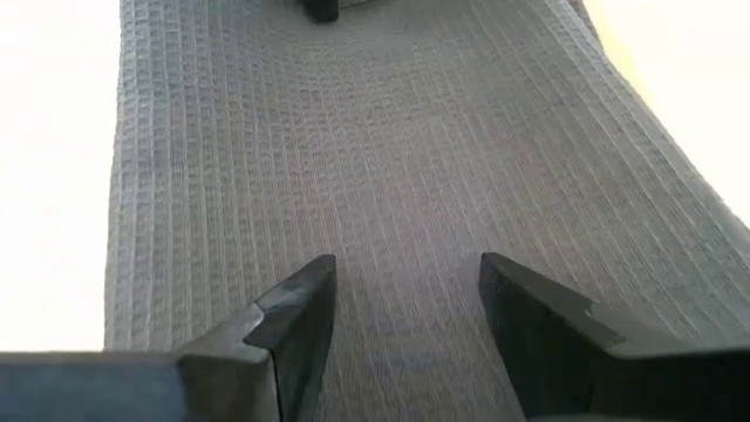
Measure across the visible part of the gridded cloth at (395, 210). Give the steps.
Real size ≈ 19.7 cm
Edge pixels: (110, 210), (725, 210)
Apparent size = 725 − 110 = 615 px
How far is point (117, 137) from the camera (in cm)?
12.8
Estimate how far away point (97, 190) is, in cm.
13.8
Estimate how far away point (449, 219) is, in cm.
12.9
